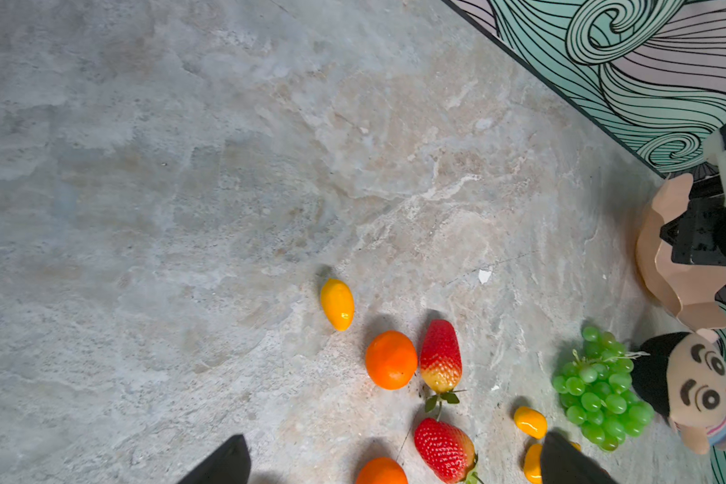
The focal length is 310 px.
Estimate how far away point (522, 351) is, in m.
0.349
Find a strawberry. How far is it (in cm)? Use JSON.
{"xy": [443, 443], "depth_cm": 25.4}
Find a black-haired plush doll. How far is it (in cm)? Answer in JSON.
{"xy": [681, 381], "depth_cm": 40.2}
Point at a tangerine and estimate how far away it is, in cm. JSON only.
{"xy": [382, 481], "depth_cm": 22.3}
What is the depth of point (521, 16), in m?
0.425
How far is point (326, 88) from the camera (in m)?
0.281
